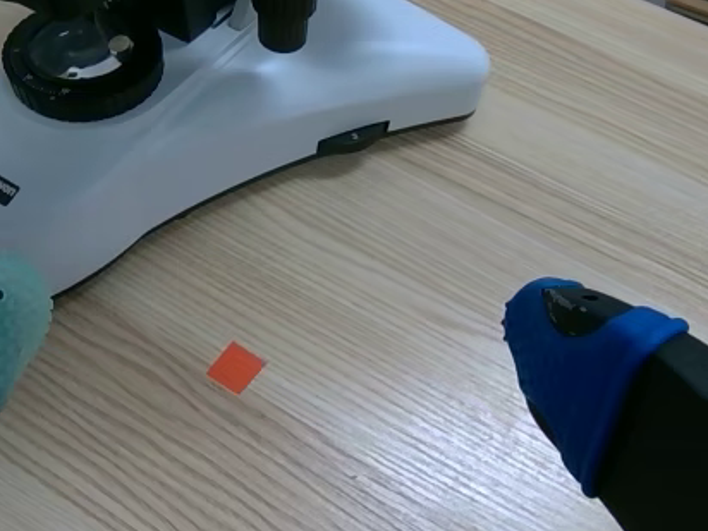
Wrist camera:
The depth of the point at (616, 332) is 95 mm.
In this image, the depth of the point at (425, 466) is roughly 286 mm.
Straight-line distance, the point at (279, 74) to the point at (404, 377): 154 mm.
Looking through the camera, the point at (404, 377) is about 308 mm away.
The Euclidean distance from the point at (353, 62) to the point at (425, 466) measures 199 mm.
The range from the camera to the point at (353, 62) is 343 mm.
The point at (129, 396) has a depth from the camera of 286 mm.
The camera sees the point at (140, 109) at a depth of 280 mm.
